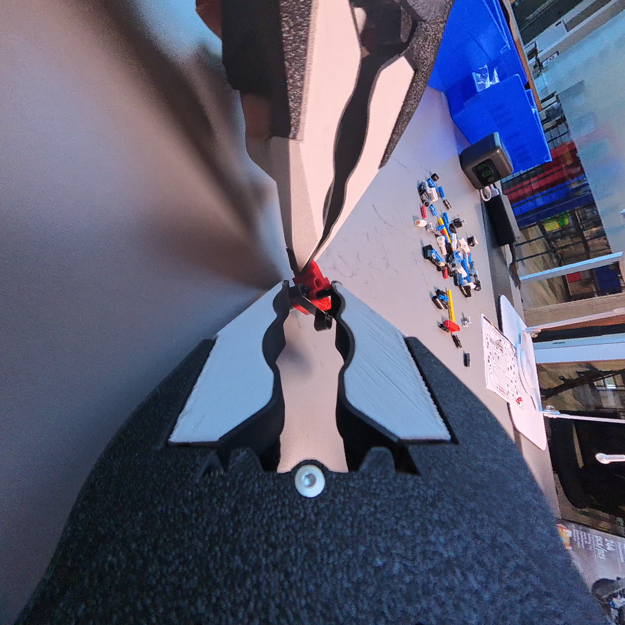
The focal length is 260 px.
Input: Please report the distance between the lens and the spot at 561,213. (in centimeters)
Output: 372.2
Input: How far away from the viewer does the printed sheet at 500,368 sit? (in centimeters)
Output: 36.8
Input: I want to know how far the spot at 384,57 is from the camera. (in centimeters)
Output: 10.8
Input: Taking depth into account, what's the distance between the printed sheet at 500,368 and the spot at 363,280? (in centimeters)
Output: 29.2
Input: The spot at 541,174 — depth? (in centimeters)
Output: 401.4
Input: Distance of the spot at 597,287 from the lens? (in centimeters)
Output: 463.6
